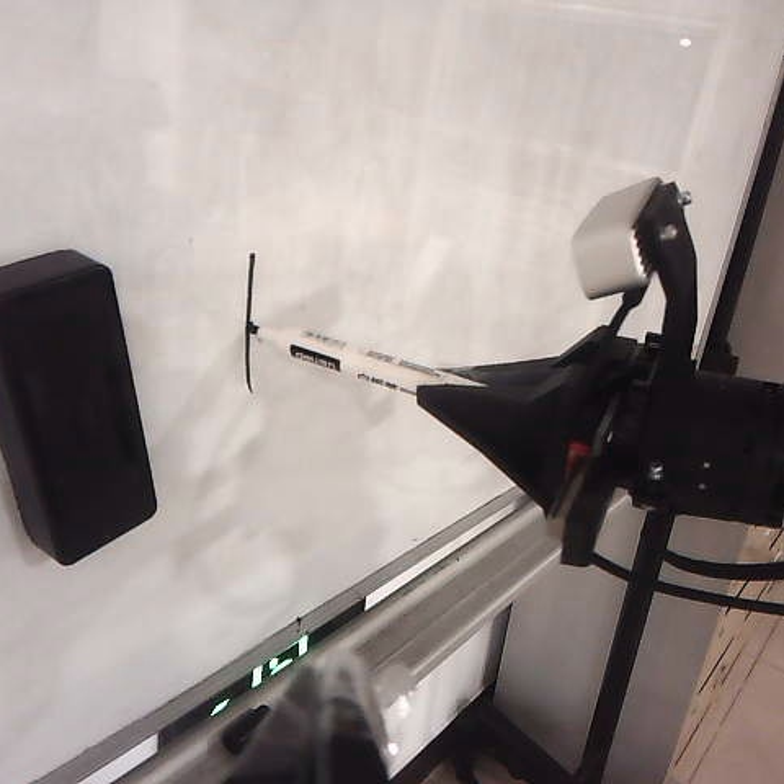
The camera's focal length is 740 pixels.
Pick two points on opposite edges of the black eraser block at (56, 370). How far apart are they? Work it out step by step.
True size ≈ 12.6 cm
Edges: (24, 260), (107, 542)
Size in the image = √((107 − 24)² + (542 − 260)²) = 294 px
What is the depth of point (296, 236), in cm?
38.6
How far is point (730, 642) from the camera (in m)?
1.512
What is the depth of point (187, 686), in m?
0.452
